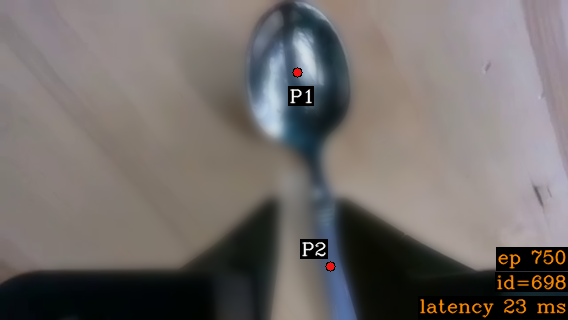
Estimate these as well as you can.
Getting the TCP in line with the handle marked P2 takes 1.0 cm to the right and 3.5 cm down.
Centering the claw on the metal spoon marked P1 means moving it 0.6 cm to the left and 5.1 cm up.
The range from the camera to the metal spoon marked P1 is 9.2 cm.
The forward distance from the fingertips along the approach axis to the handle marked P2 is 1.1 cm.
